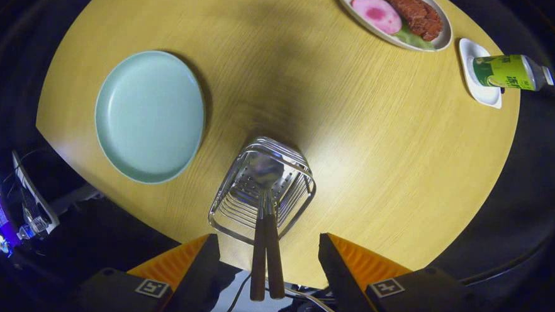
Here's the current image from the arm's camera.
[INFO] the round table at pixel 268,76 depth (inches): 9.3
[INFO] the point at 102,141 depth (inches): 9.4
[INFO] the point at 124,173 depth (inches): 9.9
[INFO] the point at 241,69 depth (inches): 9.2
[INFO] the point at 344,65 depth (inches): 8.9
[INFO] the point at 103,172 depth (inches): 11.1
